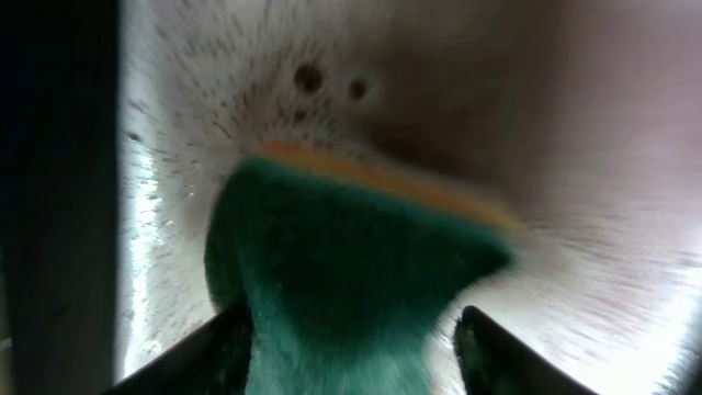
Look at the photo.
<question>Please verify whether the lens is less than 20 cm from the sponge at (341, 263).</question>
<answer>yes</answer>
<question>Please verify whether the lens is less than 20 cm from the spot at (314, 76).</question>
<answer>yes</answer>
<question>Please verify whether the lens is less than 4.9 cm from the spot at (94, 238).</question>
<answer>no</answer>
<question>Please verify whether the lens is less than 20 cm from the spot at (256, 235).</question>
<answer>yes</answer>
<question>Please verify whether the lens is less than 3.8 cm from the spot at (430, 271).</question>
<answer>no</answer>
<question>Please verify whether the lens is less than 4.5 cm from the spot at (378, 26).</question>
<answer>no</answer>
